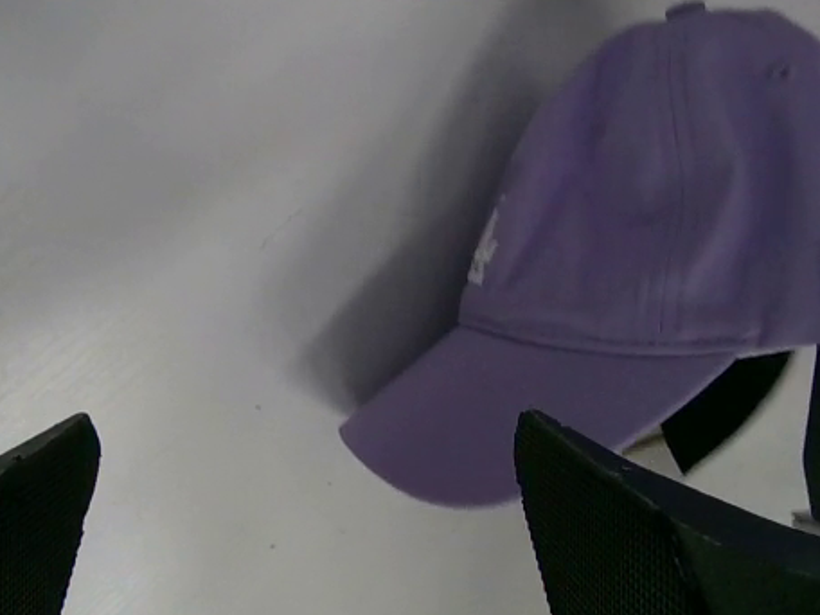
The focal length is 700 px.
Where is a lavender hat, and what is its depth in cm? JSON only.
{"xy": [666, 243], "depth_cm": 23.8}
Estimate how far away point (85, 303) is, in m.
0.255
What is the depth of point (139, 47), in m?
0.238
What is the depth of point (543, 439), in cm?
13.0
